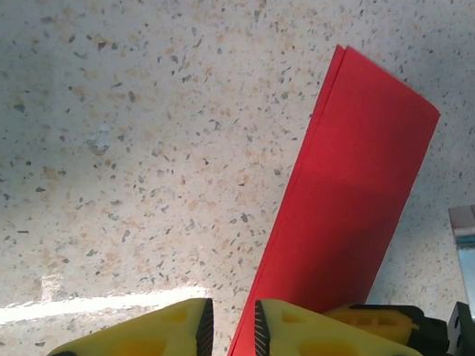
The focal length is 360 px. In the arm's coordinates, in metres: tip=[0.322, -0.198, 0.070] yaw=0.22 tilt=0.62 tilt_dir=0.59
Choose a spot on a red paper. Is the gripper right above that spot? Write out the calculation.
Red paper: pixel (370, 129)
Going straight down, the gripper lands at: (151, 237)
Error right in the image: about 0.128 m
Error up in the image: about 0.035 m
Image right, in the arm's axes = (cos(yaw), sin(yaw)) = (cos(0.22), sin(0.22)) = (0.976, 0.218)
Image up, in the arm's axes = (-sin(yaw), cos(yaw)) = (-0.218, 0.976)
Move = error right * image right + error up * image up = 0.128 * (0.976, 0.218) + 0.035 * (-0.218, 0.976) = (0.117, 0.062) m
New position = tip + move = (0.322, -0.198) + (0.117, 0.062) = (0.439, -0.136) m
Length of the move = sqrt(0.117^2 + 0.062^2) = 0.132 m
Lined up (within 0.02 m)? 0.132 >= 0.02, so no
